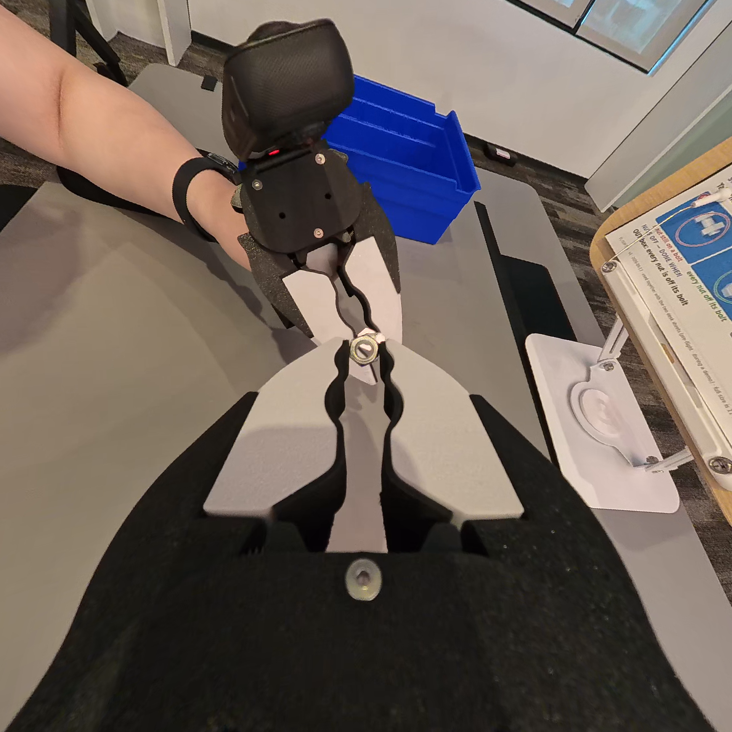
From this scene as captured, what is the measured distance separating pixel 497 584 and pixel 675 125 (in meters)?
3.63

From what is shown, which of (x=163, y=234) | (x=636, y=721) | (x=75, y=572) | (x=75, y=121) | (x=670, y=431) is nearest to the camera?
(x=636, y=721)

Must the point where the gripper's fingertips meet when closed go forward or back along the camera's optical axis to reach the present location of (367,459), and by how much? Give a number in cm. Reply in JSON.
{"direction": "forward", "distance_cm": 14.3}

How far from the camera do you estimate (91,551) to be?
204 mm

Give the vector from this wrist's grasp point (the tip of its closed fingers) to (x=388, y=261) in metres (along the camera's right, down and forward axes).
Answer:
(0.016, -0.059, 0.059)

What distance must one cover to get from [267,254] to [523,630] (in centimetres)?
19.3

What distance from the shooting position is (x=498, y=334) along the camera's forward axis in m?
0.42

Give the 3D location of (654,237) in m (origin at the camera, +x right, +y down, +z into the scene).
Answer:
(0.275, -0.123, 0.293)

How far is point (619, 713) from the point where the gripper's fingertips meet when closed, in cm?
12.2

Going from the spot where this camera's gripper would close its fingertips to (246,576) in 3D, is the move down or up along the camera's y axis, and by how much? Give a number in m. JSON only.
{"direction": "down", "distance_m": 0.043}

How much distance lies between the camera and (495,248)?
52.2 centimetres

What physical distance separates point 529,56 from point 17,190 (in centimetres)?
303.7

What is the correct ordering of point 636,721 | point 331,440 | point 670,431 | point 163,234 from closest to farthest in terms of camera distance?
point 636,721
point 331,440
point 163,234
point 670,431

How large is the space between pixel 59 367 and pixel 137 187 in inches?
6.75

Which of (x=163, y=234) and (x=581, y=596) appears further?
(x=163, y=234)

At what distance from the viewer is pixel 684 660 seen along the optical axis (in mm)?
280

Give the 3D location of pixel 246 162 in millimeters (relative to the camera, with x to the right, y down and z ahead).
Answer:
(-68, -116, 175)

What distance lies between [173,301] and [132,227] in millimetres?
110

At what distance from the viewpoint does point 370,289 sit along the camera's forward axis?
20.1cm

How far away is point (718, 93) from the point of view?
6.682 feet

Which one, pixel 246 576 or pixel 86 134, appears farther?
pixel 86 134

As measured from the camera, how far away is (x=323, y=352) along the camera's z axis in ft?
0.37

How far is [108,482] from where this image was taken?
224 mm

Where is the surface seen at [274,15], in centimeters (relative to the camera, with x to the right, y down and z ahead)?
(-57.6, -220.2, 192.9)

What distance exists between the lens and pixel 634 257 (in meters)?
0.30

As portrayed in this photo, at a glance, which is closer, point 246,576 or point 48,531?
point 246,576

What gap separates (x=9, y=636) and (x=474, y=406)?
0.29 metres
